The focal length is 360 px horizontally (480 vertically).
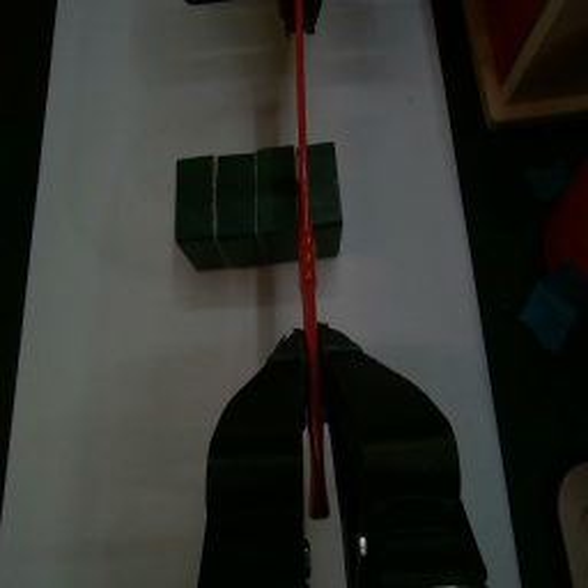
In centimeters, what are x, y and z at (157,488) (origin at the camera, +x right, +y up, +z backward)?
(-7.4, -7.7, -19.1)

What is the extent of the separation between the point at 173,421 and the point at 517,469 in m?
0.184

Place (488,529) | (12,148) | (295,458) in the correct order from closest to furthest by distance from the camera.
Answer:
(295,458), (488,529), (12,148)

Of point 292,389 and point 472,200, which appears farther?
point 472,200

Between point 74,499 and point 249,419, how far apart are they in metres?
0.167

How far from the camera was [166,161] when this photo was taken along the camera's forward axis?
0.767 ft

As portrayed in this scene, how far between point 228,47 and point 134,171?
9.3cm

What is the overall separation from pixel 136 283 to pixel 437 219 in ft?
0.600

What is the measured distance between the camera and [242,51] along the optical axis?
25.1 centimetres

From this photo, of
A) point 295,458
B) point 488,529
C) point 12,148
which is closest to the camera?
point 295,458

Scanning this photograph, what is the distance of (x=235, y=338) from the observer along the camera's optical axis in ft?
0.676

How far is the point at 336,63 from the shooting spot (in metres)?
0.243

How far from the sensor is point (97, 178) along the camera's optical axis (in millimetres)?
233

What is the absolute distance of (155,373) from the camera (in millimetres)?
203

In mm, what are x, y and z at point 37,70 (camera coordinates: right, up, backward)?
(-188, 122, -259)

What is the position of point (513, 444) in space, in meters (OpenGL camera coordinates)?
(0.114, -0.059, -0.187)

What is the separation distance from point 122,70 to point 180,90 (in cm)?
4.6

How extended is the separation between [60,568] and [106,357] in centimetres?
8.3

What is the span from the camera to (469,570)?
0.205ft

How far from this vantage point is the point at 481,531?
17.7 cm

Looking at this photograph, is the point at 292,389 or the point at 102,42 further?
the point at 102,42

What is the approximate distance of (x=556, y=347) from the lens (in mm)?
193
